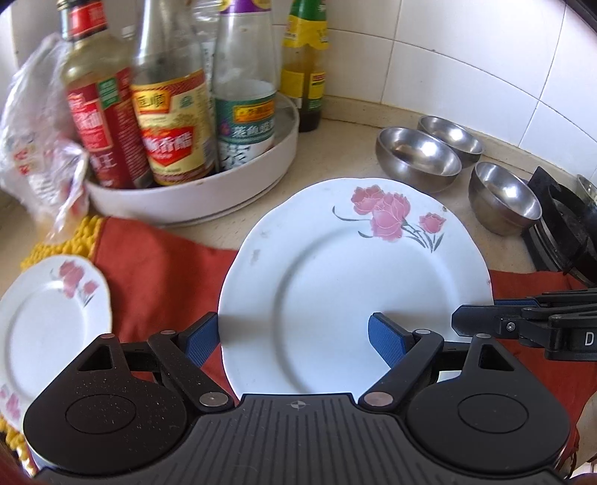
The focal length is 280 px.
* **shallower of pixel x=253, y=285 and pixel x=157, y=244:** pixel x=253, y=285
* **shallower of pixel x=306, y=85 and pixel x=161, y=343:** pixel x=161, y=343
* **shallower of pixel x=206, y=384 and pixel x=281, y=114:** pixel x=206, y=384
* **camera range to pixel x=383, y=143:** 327 millimeters
